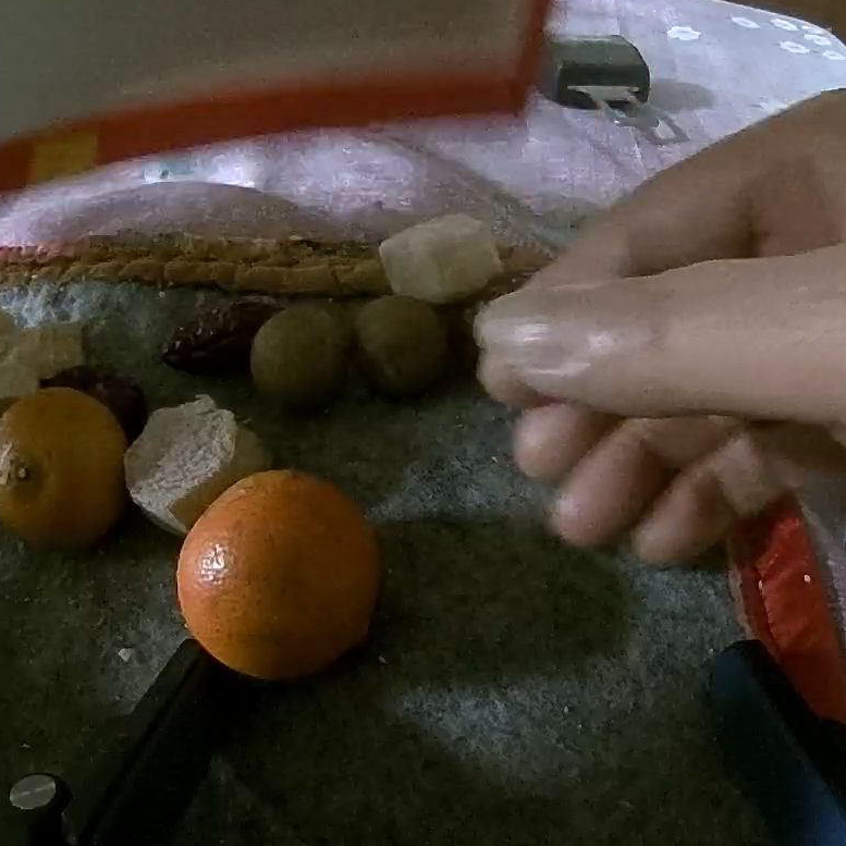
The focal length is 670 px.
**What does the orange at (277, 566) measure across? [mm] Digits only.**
33

